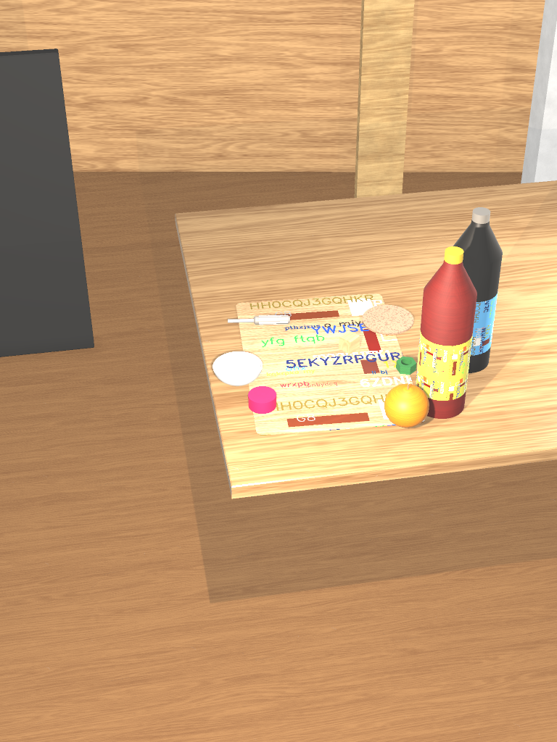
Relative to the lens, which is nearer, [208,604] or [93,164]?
[208,604]

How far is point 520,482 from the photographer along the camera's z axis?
3.215 metres

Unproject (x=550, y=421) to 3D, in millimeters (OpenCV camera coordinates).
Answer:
(473, 88, 1990)

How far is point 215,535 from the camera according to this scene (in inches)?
120.15

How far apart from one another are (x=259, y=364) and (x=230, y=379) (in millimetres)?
59

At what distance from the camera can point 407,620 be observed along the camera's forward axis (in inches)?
110.58

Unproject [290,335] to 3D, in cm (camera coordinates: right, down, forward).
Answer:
(2.3, -6.9, 220.6)

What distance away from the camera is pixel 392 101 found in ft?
14.088

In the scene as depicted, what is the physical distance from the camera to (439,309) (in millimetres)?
1868

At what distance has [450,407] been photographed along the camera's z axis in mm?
1983

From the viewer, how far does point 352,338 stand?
2145 millimetres

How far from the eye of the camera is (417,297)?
2314mm

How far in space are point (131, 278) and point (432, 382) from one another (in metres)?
2.315

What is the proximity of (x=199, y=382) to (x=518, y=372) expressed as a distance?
164.3 cm

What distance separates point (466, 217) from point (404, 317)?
1.478 ft

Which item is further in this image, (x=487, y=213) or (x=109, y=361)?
(x=109, y=361)

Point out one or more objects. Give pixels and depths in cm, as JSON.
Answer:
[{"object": "screwdriver", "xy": [265, 319], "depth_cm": 222.4}, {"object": "bowl", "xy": [237, 368], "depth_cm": 211.1}]

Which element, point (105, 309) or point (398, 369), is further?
point (105, 309)
